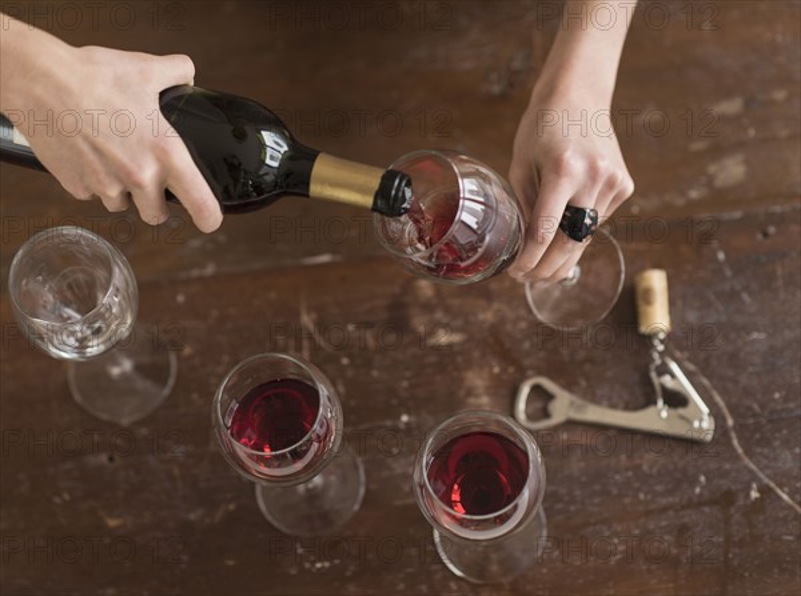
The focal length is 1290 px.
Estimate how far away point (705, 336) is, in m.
0.811
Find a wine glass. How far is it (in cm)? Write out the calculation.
Location: (491, 239)
Opposite edges: (390, 167), (614, 303)
Apparent size = sqrt((614 - 390)^2 + (303 - 167)^2) = 262 px
Physical size: about 14.8 cm
Depth = focal length * physical size / apparent size = 1290 * 14.8 / 262 = 72.9 cm
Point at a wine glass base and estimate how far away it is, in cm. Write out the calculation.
Location: (494, 554)
Opposite edges: (442, 562), (544, 543)
Apparent size = sqrt((544 - 442)^2 + (562 - 543)^2) = 104 px
Physical size: about 6.3 cm
Depth = focal length * physical size / apparent size = 1290 * 6.3 / 104 = 78.1 cm
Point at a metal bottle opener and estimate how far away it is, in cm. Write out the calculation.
Location: (658, 374)
Opposite edges: (530, 430), (674, 363)
Apparent size = sqrt((674 - 530)^2 + (430 - 363)^2) = 159 px
Physical size: about 9.8 cm
Depth = focal length * physical size / apparent size = 1290 * 9.8 / 159 = 79.5 cm
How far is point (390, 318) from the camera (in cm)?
81.6
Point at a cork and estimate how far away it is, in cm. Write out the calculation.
Location: (653, 302)
Opposite edges: (650, 270), (654, 334)
Apparent size = sqrt((654 - 650)^2 + (334 - 270)^2) = 64 px
Physical size: about 4.0 cm
Depth = focal length * physical size / apparent size = 1290 * 4.0 / 64 = 80.6 cm
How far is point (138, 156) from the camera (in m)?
0.677
